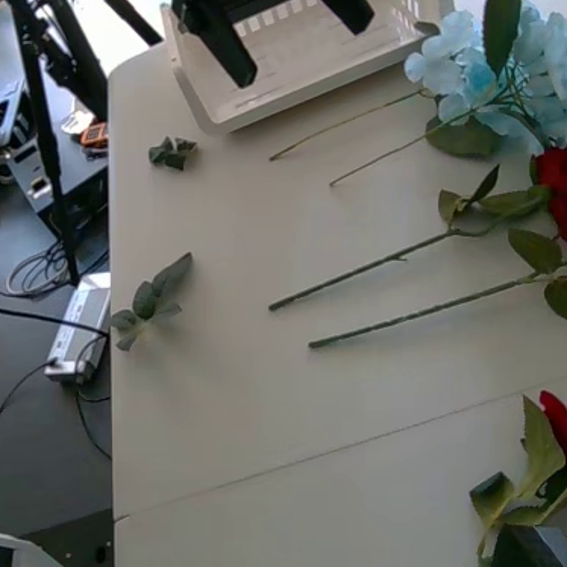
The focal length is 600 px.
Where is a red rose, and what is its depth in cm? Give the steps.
Position in the image: (561, 173)
Edges: (559, 149), (559, 234)
Size in the image = 234 − 149 = 85 px
Real size ≈ 7.5 cm
Depth = focal length × real size / size in the image = 600 × 7.5 / 85 = 52.9 cm
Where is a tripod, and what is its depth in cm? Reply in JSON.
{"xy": [79, 68], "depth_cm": 120.1}
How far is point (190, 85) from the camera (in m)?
0.774
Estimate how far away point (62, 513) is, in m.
1.383
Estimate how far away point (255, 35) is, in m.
0.983
